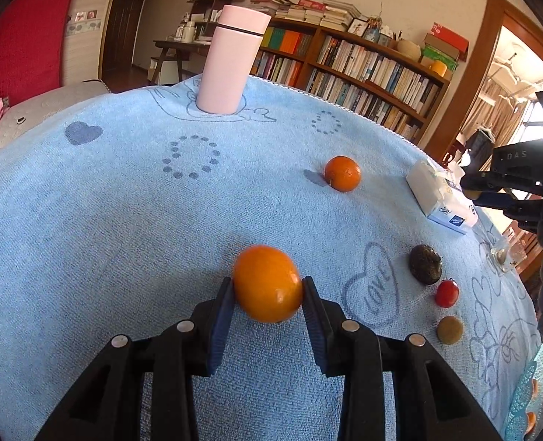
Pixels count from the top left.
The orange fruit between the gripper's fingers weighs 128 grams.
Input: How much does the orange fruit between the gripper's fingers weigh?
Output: 128 grams
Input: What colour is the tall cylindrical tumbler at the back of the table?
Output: Pale pink
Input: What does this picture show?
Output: A black gripper has its fingers around an orange fruit on a cloth-covered surface, with other small items nearby and bookshelves in the background.
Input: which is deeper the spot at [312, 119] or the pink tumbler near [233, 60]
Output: the spot at [312, 119]
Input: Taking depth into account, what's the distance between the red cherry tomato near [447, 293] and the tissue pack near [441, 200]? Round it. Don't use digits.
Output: six inches
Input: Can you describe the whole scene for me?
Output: A black gripper reaches over a blue cloth with heart and paw print designs, with an orange fruit between its fingers. Several other small round items, a tumbler and a white and blue pack are spread around the cloth. Behind the table there are shelves full of books, and part of another black robotic device shows at the right.
